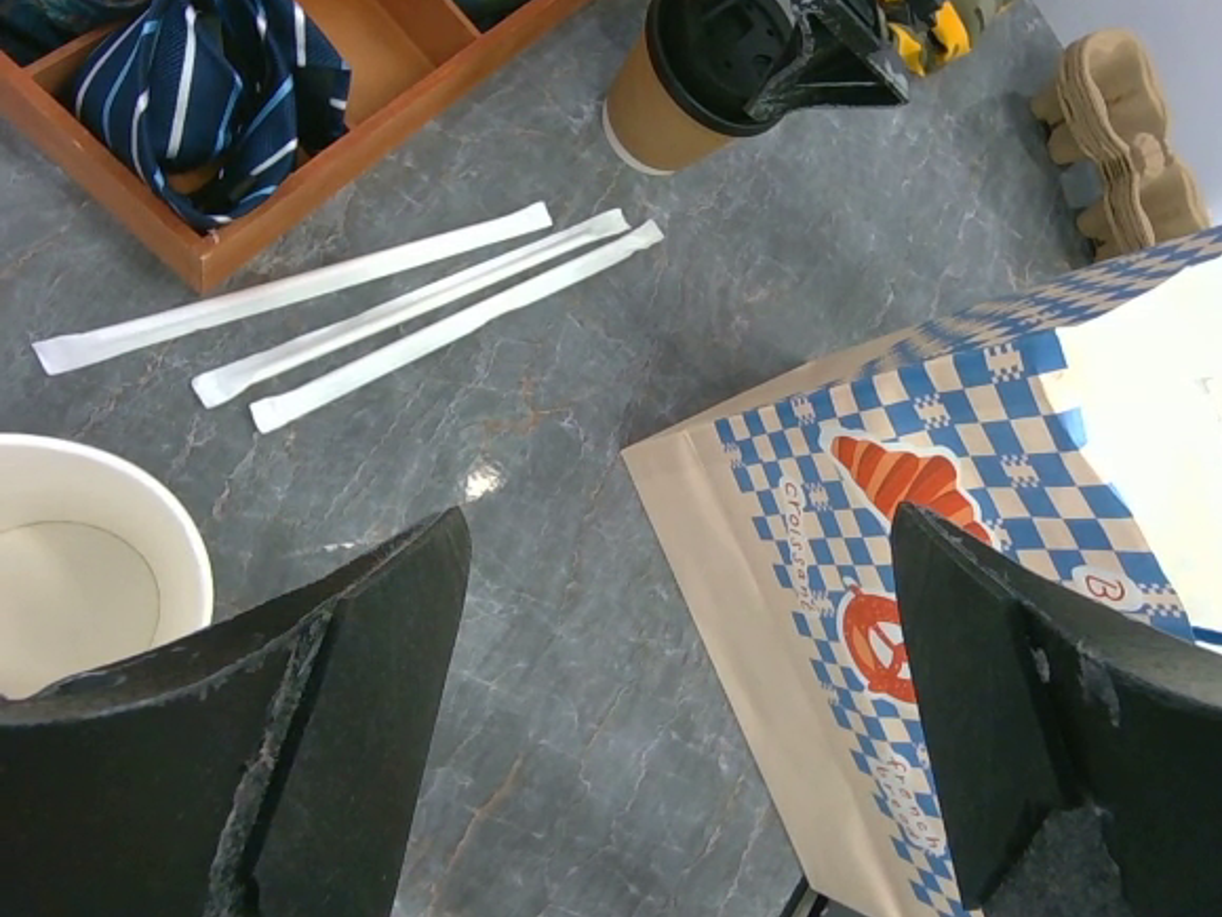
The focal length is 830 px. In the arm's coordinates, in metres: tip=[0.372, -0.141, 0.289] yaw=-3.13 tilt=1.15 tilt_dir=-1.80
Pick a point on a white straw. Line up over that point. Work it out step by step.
White straw: at (64, 355)
Going straight down, the gripper lands at: (410, 573)
Offset right in the image ~ -0.145 m
Offset up in the image ~ 0.086 m
Image right, in the arm's axes = (cos(yaw), sin(yaw)) = (cos(-3.13), sin(-3.13)) = (-1.000, -0.012)
Image up, in the arm's axes = (-sin(yaw), cos(yaw)) = (0.012, -1.000)
Move = offset right * image right + offset up * image up = -0.145 * (-1.000, -0.012) + 0.086 * (0.012, -1.000) = (0.146, -0.084) m
Goal = tip + move = (0.372, -0.141) + (0.146, -0.084) = (0.518, -0.225) m
Distance to move = sqrt(0.146**2 + (-0.084)**2) = 0.168 m
Lined up to begin with (within 0.02 m)? 0.168 >= 0.02, so no
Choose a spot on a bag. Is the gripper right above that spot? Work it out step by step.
Bag: at (966, 414)
Going straight down, the gripper lands at: (410, 573)
Offset right in the image ~ 0.122 m
Offset up in the image ~ 0.043 m
Image right, in the arm's axes = (cos(yaw), sin(yaw)) = (cos(-3.13), sin(-3.13)) = (-1.000, -0.012)
Image up, in the arm's axes = (-sin(yaw), cos(yaw)) = (0.012, -1.000)
Move = offset right * image right + offset up * image up = 0.122 * (-1.000, -0.012) + 0.043 * (0.012, -1.000) = (-0.121, -0.044) m
Goal = tip + move = (0.372, -0.141) + (-0.121, -0.044) = (0.251, -0.185) m
Distance to move = sqrt((-0.121)**2 + (-0.044)**2) = 0.129 m
Lined up (within 0.02 m)? 0.129 >= 0.02, so no
